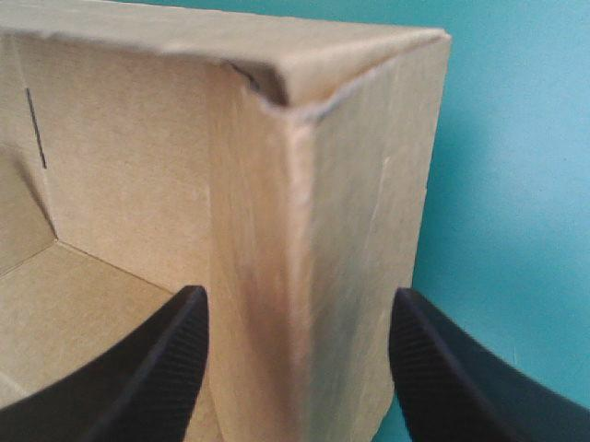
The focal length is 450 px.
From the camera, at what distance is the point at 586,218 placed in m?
0.20

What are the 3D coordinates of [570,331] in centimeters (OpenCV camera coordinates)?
(12.3, 5.9, 20.4)

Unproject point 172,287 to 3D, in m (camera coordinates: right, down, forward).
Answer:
(-0.077, 0.056, 0.292)

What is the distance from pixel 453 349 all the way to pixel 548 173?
15.4cm

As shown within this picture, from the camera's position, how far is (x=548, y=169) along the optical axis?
209 mm

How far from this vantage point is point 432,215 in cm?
23.3

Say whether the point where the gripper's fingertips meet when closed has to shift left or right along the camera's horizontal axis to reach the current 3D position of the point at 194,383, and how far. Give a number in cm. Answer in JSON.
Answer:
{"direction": "left", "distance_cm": 2.5}

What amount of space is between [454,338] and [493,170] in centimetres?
14.9

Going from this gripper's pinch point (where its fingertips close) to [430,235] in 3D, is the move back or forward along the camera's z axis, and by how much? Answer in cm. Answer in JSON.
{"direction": "forward", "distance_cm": 11.1}

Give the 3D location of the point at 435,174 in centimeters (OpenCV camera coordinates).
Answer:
(7.2, -1.3, 23.2)

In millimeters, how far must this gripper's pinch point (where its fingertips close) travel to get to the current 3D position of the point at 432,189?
136

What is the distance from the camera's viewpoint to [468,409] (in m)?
0.07

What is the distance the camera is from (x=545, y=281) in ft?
0.69

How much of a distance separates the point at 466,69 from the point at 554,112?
4.5 cm

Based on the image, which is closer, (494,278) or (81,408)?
(81,408)

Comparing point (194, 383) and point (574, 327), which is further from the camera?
point (574, 327)

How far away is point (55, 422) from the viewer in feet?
0.20

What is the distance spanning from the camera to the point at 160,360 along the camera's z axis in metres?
0.09

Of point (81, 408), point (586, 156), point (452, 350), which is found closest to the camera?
point (81, 408)

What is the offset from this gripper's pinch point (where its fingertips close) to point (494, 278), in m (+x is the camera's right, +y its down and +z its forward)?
(0.094, 0.006, 0.096)

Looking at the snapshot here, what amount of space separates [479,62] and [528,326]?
0.13 meters

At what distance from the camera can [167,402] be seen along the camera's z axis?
89 millimetres

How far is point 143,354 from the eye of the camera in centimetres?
8.4

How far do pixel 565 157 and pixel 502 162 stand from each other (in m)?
0.03

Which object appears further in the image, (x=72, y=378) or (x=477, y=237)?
(x=477, y=237)

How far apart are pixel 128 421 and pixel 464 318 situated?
0.628 feet

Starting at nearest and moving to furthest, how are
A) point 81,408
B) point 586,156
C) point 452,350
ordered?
point 81,408 < point 452,350 < point 586,156
